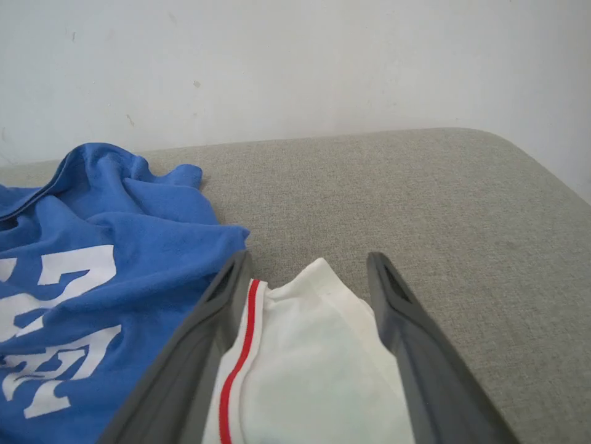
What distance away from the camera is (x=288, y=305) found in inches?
7.44

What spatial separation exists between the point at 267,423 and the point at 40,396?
12.3cm

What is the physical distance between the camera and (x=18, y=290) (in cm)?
20.9

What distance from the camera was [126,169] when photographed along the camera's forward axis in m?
0.312

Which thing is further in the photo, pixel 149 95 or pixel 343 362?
pixel 149 95

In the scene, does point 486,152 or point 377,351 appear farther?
point 486,152

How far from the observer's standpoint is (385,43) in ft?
1.427

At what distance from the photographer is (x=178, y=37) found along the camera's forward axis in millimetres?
430

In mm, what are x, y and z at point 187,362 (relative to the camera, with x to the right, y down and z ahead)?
(-25, 32, 71)

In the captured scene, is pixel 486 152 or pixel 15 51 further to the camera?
pixel 15 51

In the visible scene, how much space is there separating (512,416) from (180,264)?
0.210 metres

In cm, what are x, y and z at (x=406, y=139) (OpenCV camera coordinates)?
(14.3, -10.6, 38.7)

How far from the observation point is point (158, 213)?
0.262m

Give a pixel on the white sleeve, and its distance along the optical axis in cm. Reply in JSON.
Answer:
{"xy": [317, 370], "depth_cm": 16.3}

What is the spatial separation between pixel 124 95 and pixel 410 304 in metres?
0.545

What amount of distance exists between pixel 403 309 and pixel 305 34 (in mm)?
451

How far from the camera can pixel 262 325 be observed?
184 mm

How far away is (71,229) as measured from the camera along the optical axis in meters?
0.242
